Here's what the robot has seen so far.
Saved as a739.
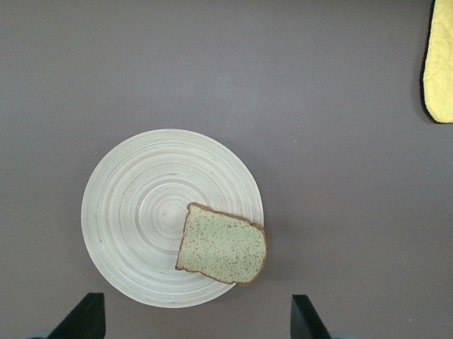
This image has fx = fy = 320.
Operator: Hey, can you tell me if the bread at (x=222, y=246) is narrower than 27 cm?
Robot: yes
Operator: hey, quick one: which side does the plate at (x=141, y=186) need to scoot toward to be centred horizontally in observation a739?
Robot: right
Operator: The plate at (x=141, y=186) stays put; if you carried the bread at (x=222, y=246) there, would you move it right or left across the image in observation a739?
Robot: left
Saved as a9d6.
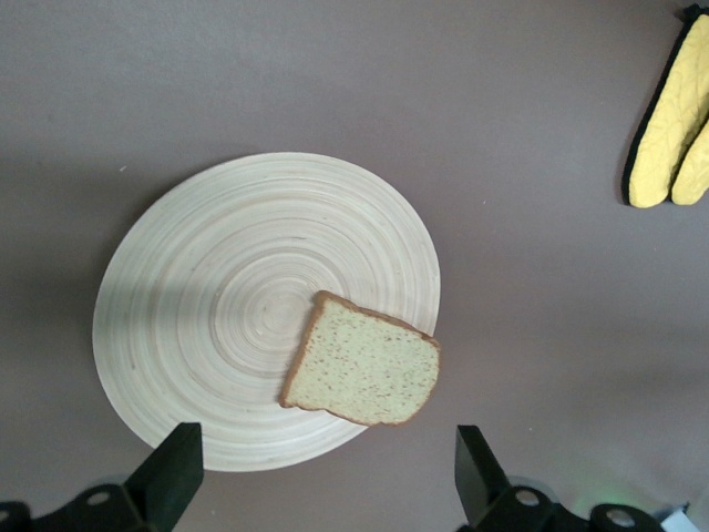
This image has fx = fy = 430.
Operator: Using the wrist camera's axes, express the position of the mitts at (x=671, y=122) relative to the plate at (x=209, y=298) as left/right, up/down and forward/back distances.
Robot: 50.8 cm right, 20.5 cm up, 16.0 cm forward
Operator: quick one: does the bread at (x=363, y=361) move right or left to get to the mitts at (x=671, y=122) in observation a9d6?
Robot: right
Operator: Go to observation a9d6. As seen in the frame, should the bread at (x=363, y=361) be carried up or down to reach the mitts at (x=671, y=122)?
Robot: up
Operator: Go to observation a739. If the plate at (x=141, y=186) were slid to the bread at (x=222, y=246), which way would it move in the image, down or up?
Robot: down
